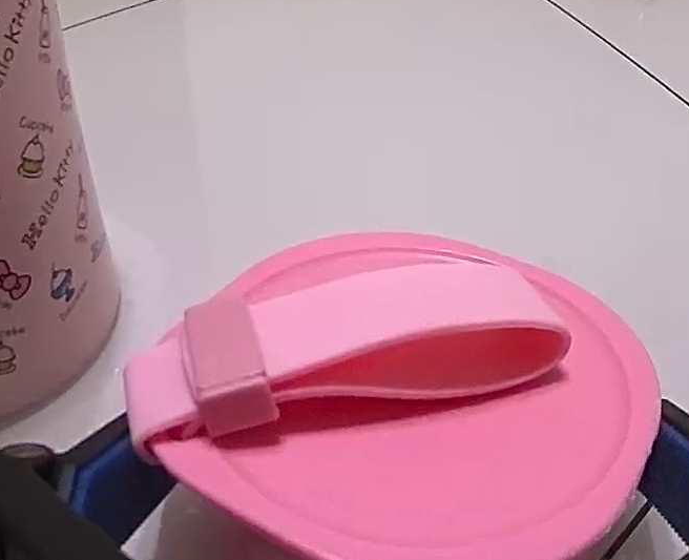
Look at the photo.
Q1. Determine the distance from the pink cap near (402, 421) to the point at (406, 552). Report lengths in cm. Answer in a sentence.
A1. The distance of the pink cap near (402, 421) from the point at (406, 552) is about 2.7 centimeters.

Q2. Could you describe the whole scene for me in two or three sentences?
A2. A rounded pink lid with a light pink strap looped over it fills much of the lower part of the view, with dark and blue gripper parts on either side. To the left stands a pale pink container decorated with Hello Kitty lettering, cupcakes and a bow. Both are on a glossy white surface crossed by thin dark lines, like tile joints.

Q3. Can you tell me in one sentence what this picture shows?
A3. A bright pink lid with a looped pink strap sits in front of the camera, with a pale pink Hello Kitty patterned container standing beside it on a shiny white surface.

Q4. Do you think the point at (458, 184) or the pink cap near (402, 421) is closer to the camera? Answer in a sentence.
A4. In the comparison between the point at (458, 184) and the pink cap near (402, 421), the closer to the camera is the pink cap near (402, 421).

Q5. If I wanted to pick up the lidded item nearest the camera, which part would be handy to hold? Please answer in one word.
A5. Strap

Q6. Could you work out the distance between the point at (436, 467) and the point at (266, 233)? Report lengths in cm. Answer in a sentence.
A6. Taking depth into account, the point at (436, 467) and the point at (266, 233) are 12.8 centimeters apart.

